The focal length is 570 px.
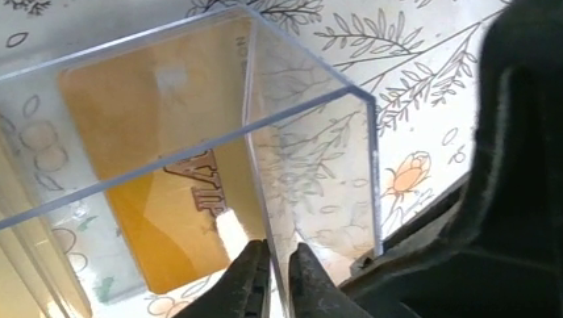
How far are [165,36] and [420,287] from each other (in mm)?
93

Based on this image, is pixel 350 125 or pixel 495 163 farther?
pixel 350 125

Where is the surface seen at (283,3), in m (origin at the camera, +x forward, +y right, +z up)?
(0.165, 0.001, 0.045)

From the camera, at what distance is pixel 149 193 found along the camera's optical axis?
6.86 inches

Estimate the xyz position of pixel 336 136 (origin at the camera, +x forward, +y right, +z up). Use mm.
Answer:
(199, 19, 8)

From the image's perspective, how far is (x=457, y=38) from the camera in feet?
0.65

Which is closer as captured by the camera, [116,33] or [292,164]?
[116,33]

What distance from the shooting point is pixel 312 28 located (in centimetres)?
17.3

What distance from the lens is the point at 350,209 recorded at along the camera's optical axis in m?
0.22

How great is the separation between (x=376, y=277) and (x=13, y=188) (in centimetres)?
10.0

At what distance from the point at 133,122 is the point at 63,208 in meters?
0.04

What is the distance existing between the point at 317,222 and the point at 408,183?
0.136ft

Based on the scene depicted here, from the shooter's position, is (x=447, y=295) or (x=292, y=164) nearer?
(x=447, y=295)

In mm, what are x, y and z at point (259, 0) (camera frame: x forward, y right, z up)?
(162, -6, 45)

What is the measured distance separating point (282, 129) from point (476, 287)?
9.3cm

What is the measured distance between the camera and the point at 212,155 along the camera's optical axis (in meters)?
0.17

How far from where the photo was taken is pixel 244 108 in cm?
16.6

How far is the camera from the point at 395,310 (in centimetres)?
13.5

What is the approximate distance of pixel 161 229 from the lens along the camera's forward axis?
7.19 inches

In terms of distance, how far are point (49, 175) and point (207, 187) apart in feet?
0.15

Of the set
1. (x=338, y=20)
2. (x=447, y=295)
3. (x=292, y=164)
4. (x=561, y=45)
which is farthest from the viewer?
(x=292, y=164)

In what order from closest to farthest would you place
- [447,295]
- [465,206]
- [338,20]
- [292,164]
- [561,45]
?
[561,45] → [465,206] → [447,295] → [338,20] → [292,164]

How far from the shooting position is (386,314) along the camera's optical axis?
139mm
